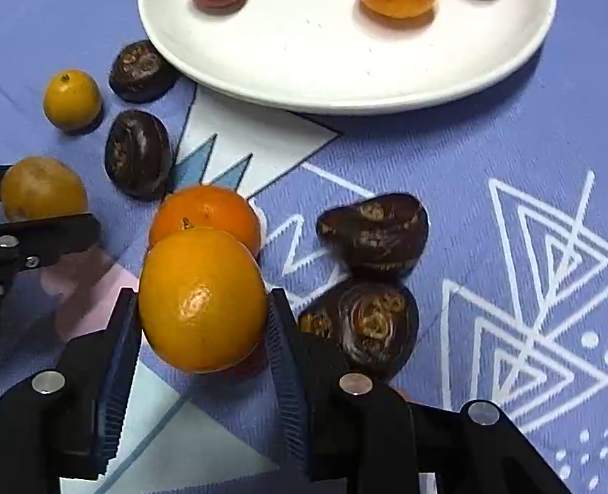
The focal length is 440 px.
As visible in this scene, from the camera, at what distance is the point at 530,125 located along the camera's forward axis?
0.193m

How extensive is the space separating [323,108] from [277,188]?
0.047 metres

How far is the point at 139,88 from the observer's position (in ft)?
0.720

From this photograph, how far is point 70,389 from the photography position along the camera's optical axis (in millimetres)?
71

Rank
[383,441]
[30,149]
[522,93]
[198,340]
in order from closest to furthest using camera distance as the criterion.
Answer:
[383,441] → [198,340] → [522,93] → [30,149]

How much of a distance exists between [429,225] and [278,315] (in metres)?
0.103

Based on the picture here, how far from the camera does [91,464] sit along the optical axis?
61mm

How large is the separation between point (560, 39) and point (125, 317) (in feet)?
0.858

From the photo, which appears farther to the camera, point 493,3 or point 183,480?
point 493,3

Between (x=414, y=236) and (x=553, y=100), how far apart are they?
12.0cm

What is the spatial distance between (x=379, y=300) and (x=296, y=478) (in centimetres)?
7.7

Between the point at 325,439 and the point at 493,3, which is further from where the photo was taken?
the point at 493,3

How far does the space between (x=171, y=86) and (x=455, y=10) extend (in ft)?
0.566

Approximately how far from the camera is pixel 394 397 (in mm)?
79

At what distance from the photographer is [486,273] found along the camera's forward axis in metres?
0.175

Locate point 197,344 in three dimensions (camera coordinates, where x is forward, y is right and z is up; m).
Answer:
(0.102, -0.025, -0.024)

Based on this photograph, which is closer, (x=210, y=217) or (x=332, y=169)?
(x=210, y=217)

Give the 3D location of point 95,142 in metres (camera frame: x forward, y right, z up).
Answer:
(0.227, -0.120, 0.060)

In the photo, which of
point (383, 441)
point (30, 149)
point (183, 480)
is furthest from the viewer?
point (30, 149)

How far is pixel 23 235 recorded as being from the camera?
136 mm

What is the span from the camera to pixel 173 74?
0.226 m

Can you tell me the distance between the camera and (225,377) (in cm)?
17.6

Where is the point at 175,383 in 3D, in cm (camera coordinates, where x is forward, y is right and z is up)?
(17.7, -5.3, -6.0)
